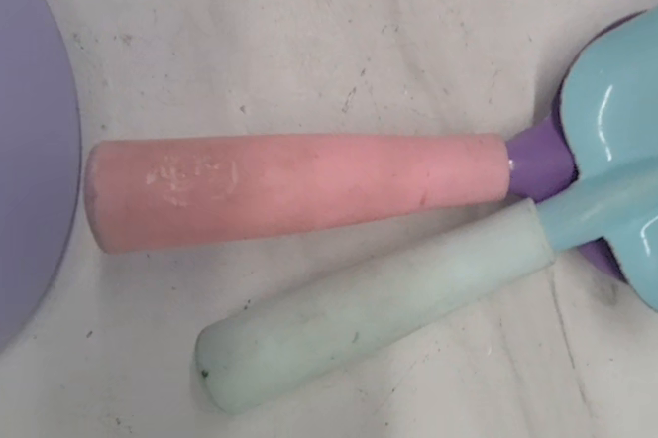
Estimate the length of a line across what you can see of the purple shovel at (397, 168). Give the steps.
True size ≈ 11.4 cm
Endpoints: (85, 199), (571, 152)
Size in pixels = √((571 - 85)² + (199 - 152)²) = 488 px
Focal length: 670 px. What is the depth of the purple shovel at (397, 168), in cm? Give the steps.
Depth = focal length · true size / size in pixels = 670 · 11.4 / 488 = 15.7 cm
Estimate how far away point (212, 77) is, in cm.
19.9
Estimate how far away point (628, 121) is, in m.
0.159
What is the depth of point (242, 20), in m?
0.197
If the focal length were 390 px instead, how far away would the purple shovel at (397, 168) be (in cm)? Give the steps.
Depth = focal length · true size / size in pixels = 390 · 11.4 / 488 = 9.1 cm
